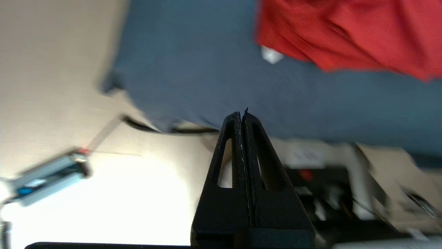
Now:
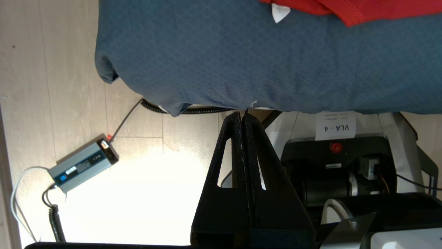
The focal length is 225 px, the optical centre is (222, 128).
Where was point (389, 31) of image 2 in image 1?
[352, 78]
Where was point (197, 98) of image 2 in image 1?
[190, 115]
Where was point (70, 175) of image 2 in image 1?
[34, 188]
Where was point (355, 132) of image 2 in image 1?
[324, 163]
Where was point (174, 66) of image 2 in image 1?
[177, 87]
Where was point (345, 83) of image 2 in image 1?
[318, 115]
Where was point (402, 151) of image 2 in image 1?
[363, 183]
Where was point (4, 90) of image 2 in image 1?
out of view
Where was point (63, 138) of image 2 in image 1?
[33, 148]
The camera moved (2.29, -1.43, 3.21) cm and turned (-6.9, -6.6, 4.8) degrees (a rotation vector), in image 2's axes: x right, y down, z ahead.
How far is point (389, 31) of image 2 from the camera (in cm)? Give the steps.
Match in image 1: (352, 78)
Lens distortion: small
Without the rotation = (352, 78) rotated by (6.9, 6.6, -4.8) degrees = (389, 30)
Parallax in y = 30 - 31 = -1 px, too small to triangulate
Depth ≈ 21.3 cm
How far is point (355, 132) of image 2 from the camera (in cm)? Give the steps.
Match in image 1: (324, 163)
Lens distortion: small
Without the rotation = (324, 163) rotated by (6.9, 6.6, -4.8) degrees = (358, 127)
Parallax in y = 127 - 132 = -5 px, too small to triangulate
Depth ≈ 55.9 cm
